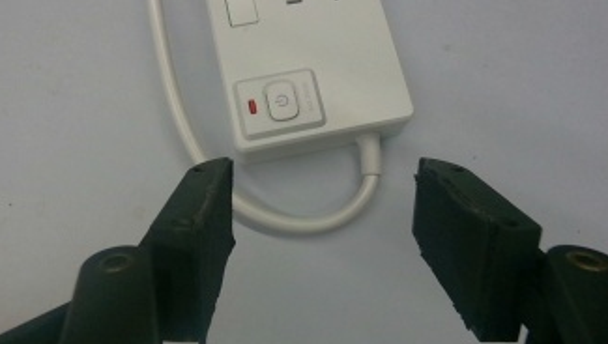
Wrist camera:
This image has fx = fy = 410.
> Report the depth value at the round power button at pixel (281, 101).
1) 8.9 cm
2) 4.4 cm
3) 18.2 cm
3) 18.2 cm
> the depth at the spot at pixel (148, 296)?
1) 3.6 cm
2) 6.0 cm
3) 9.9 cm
2) 6.0 cm
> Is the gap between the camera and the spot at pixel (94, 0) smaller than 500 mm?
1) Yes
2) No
1) Yes
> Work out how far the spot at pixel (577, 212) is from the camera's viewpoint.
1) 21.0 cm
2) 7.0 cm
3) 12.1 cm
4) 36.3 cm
1) 21.0 cm
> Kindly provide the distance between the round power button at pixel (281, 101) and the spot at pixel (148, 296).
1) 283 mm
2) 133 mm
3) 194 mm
2) 133 mm
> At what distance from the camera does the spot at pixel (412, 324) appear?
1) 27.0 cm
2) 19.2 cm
2) 19.2 cm
